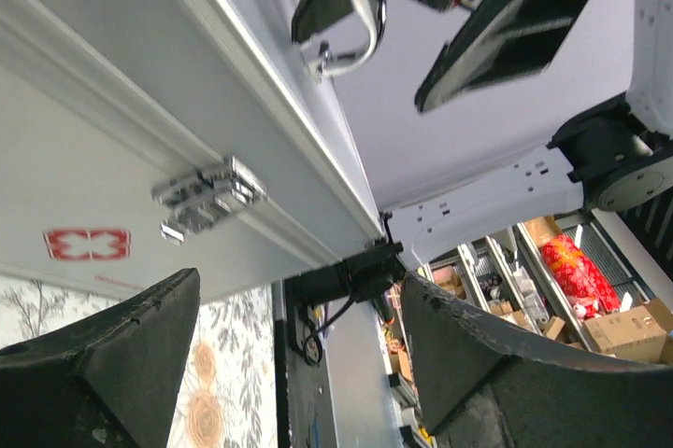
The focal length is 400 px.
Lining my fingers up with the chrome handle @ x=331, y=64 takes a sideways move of 0.7in right.
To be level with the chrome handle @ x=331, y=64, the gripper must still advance 4.4in.
